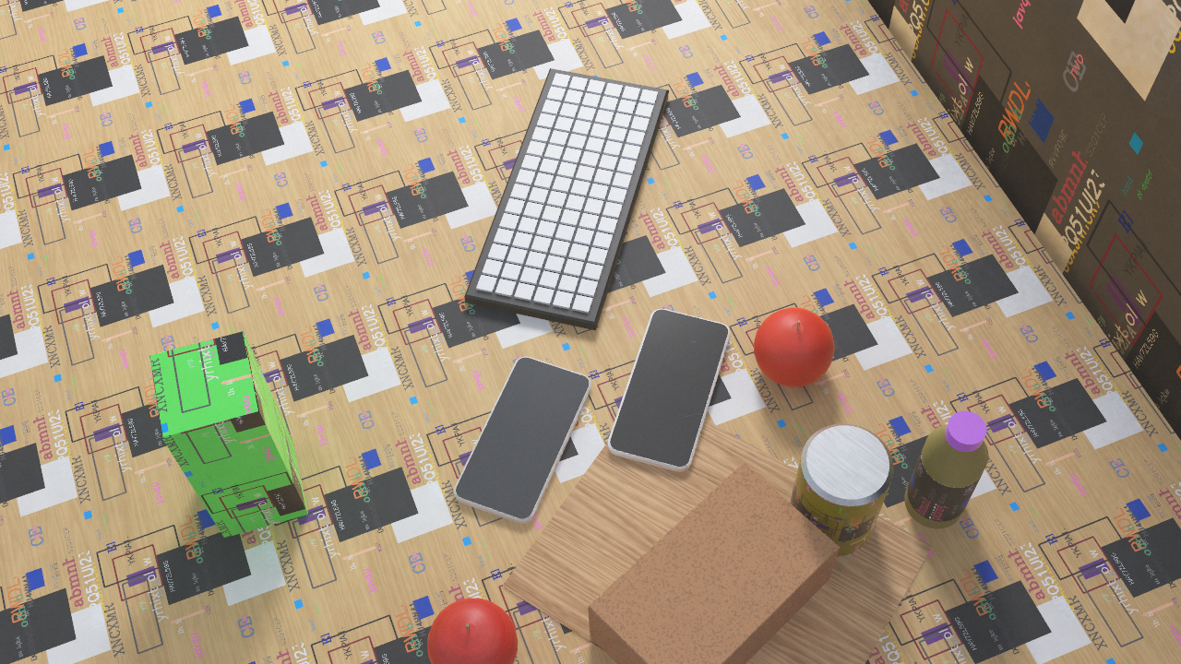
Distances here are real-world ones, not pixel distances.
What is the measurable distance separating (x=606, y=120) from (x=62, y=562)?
2.204 ft

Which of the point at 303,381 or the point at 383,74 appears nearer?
the point at 303,381

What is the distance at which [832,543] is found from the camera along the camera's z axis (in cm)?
110.1

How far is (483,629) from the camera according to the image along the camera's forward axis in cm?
107.7

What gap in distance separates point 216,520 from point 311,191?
1.257 feet

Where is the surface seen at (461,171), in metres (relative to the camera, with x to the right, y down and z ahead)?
(-0.132, -0.165, 1.405)

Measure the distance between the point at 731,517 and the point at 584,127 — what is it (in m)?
0.48

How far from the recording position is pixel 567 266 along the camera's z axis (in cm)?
131.8

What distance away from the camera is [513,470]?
1214 millimetres

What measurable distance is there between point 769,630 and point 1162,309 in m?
0.44

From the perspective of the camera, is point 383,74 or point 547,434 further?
point 383,74

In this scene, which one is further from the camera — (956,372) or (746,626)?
(956,372)

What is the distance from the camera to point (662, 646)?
1.06m

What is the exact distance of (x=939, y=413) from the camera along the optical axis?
1244 mm

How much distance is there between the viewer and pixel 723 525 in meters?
1.11

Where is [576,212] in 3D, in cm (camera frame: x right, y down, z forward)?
(-1.4, -11.8, 135.2)

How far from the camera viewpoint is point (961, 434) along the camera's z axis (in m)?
1.08

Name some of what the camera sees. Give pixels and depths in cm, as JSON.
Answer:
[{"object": "phone", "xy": [523, 440], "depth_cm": 123.0}, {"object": "can", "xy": [843, 483], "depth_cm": 108.7}]
